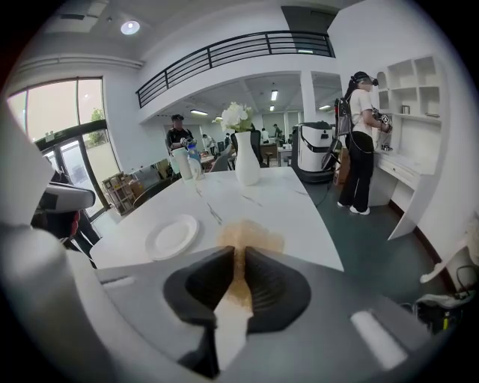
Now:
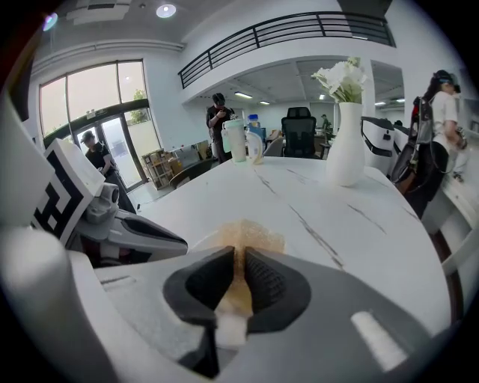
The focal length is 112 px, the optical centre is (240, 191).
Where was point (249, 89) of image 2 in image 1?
[205, 106]
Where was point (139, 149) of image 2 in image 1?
[99, 174]
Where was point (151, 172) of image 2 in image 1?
[113, 197]
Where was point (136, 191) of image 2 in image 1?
[99, 220]
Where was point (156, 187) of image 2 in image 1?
[119, 212]
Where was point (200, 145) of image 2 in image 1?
[160, 164]
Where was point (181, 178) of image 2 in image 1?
[142, 199]
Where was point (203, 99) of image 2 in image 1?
[160, 118]
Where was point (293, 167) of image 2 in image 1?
[221, 178]
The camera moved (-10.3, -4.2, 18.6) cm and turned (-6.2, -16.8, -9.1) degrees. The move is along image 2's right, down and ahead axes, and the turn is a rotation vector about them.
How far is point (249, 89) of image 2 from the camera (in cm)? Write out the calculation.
In image 1: (205, 106)
Lens distortion: too large to triangulate
Estimated depth ≈ 343.7 cm
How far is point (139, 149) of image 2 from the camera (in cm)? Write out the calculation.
In image 1: (99, 174)
Lens distortion: too large to triangulate
Estimated depth ≈ 280.7 cm
